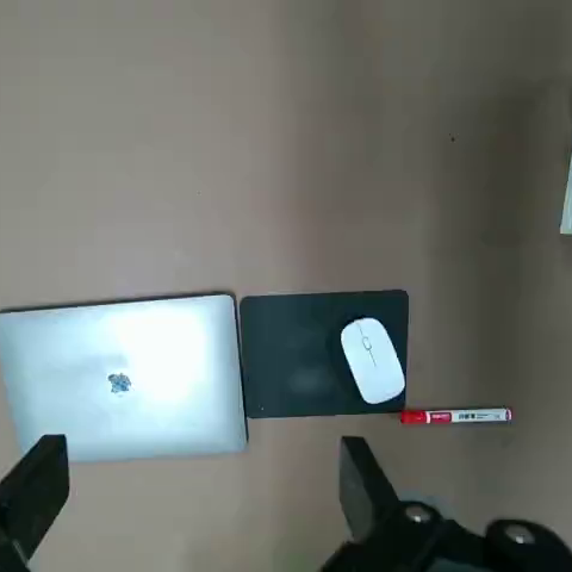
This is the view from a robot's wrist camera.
Ignoring how they appear in the image, which is smaller: the silver-grey laptop at <136, 380> or the white rounded mouse at <366, 342>?
=> the white rounded mouse
From the camera's view, does the marker at <501, 414> sit to the right or to the left of the white rounded mouse at <366, 342>?
=> right
Which way along the image's horizontal axis does the white rounded mouse at <366, 342> need to go to meet the silver-grey laptop at <136, 380>? Reply with left or right.
=> left
